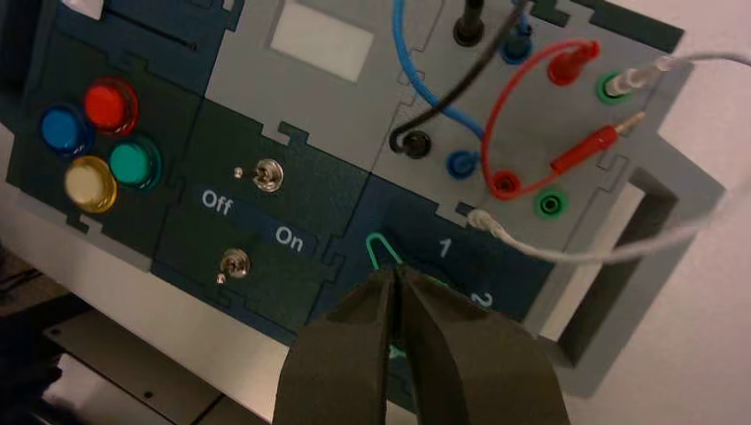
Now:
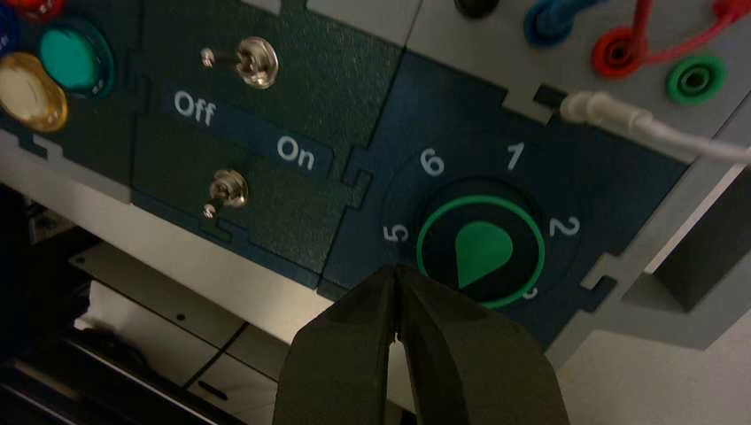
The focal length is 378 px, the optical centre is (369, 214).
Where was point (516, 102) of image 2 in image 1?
[444, 211]
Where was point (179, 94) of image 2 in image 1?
[207, 192]
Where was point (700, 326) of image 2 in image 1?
[583, 379]
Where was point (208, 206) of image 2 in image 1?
[220, 275]
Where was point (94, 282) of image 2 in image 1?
[65, 356]
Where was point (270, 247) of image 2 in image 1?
[261, 312]
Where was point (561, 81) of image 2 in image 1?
[471, 201]
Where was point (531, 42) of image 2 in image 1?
[451, 175]
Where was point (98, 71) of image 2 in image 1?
[149, 173]
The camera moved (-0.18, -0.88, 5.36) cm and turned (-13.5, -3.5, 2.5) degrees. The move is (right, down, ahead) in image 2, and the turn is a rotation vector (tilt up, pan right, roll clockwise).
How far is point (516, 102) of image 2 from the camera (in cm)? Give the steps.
Same point in image 1: (444, 211)
Lens distortion: small
Corrected for the turn = (444, 211) rotated by (13.5, 3.5, -2.5) degrees = (469, 115)
Disparity in x = 469 − 516 = -47 px
Pixels from centre = 469 − 369 = 100 px
Depth = (focal length × move right − pixels from centre × move ahead) / disparity = (378 × (-0.18) − 100 × 5.36) / (-47) = (-68.04 − 536) / (-47) = -604.04 / (-47) = 12.9 cm
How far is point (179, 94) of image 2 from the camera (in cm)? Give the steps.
Same point in image 1: (207, 192)
Lens distortion: small
Corrected for the turn = (207, 192) rotated by (13.5, 3.5, -2.5) degrees = (225, 108)
Disparity in x = 225 − 179 = 46 px
Pixels from centre = 225 − 369 = -144 px
Depth = (focal length × move right − pixels from centre × move ahead) / disparity = (378 × (-0.18) − (-144) × 5.36) / 46 = (-68.04 − (-771.84)) / 46 = 703.8 / 46 = 15.3 cm
